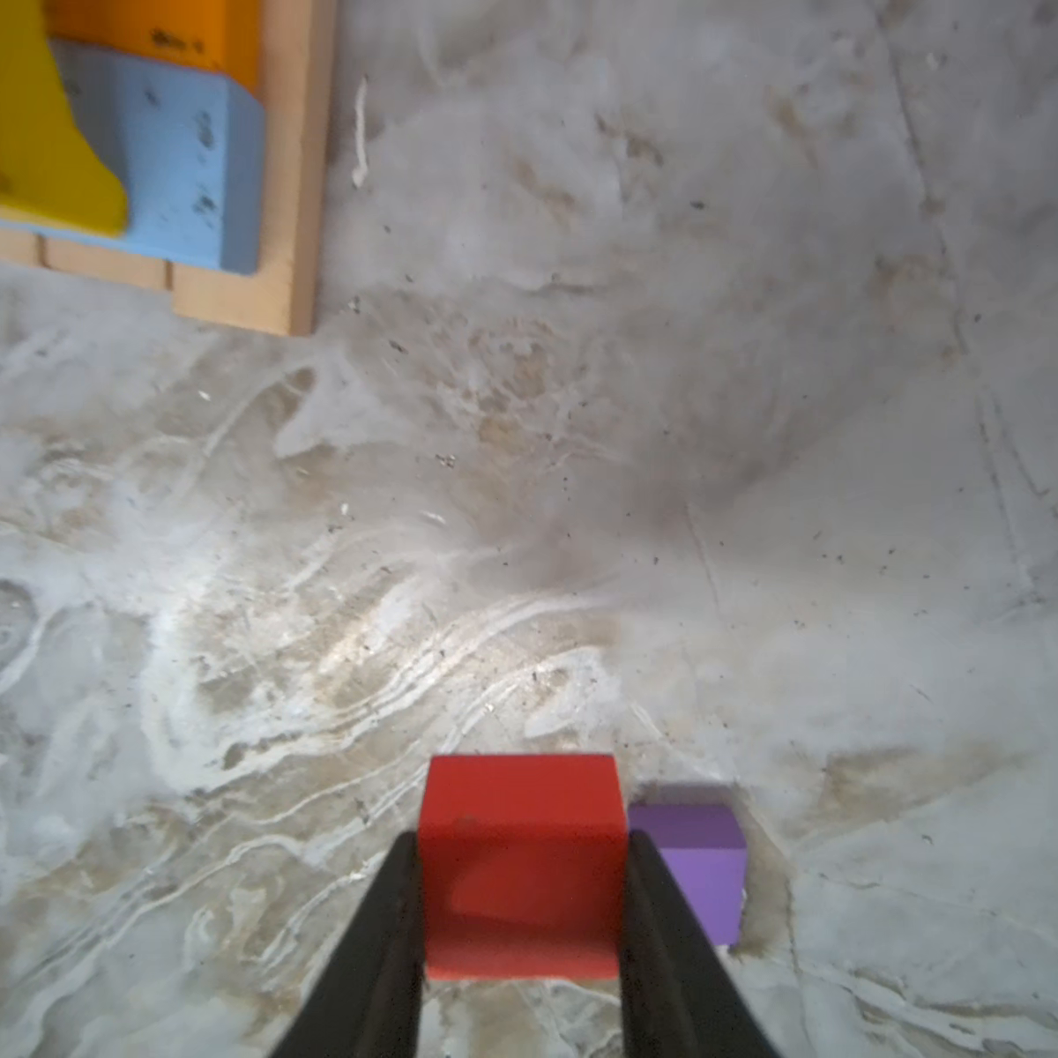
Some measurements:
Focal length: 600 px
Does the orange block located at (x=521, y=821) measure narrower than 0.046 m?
Yes
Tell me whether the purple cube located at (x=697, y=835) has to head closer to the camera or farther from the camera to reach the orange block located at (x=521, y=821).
Closer
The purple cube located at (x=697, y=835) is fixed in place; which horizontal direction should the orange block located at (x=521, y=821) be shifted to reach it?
Right
